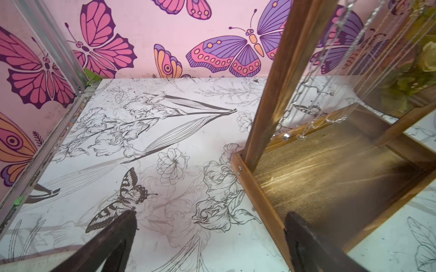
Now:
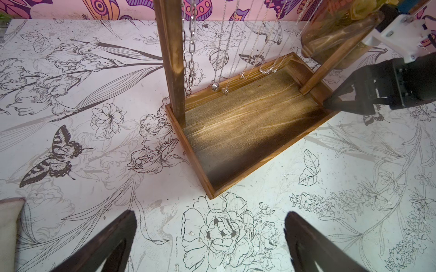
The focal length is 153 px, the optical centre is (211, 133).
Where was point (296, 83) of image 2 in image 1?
[366, 134]
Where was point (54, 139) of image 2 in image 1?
[122, 182]
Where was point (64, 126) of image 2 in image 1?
[132, 168]
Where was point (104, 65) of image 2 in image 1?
[170, 113]
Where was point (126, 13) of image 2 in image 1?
[187, 73]
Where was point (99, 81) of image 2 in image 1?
[165, 127]
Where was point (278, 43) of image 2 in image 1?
[331, 94]
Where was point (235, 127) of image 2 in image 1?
[307, 180]
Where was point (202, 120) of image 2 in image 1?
[268, 170]
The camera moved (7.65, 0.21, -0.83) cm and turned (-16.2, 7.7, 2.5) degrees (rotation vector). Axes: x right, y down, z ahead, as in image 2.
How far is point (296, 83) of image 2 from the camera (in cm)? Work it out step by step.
Match in image 1: (366, 134)
Lens distortion: small
With the camera's turn undone = (366, 134) rotated by (16.2, -7.7, -2.5) degrees = (333, 86)
Parallax in x = 333 − 296 = 37 px
Pixels from centre = 333 − 211 = 122 px
Depth = (focal length × move right − pixels from centre × move ahead) ÷ parallax = (153 × 7.65 − 122 × (-0.83)) ÷ 37 = (1170.45 − (-101.26)) ÷ 37 = 1271.71 ÷ 37 = 34.4 cm
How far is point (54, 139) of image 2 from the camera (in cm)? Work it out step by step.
Match in image 1: (122, 182)
Lens distortion: small
With the camera's turn undone = (122, 182) rotated by (16.2, -7.7, -2.5) degrees = (99, 144)
Parallax in x = 99 − 54 = 45 px
Pixels from centre = 99 − 211 = -112 px
Depth = (focal length × move right − pixels from centre × move ahead) ÷ parallax = (153 × 7.65 − (-112) × (-0.83)) ÷ 45 = (1170.45 − 92.96) ÷ 45 = 1077.49 ÷ 45 = 23.9 cm
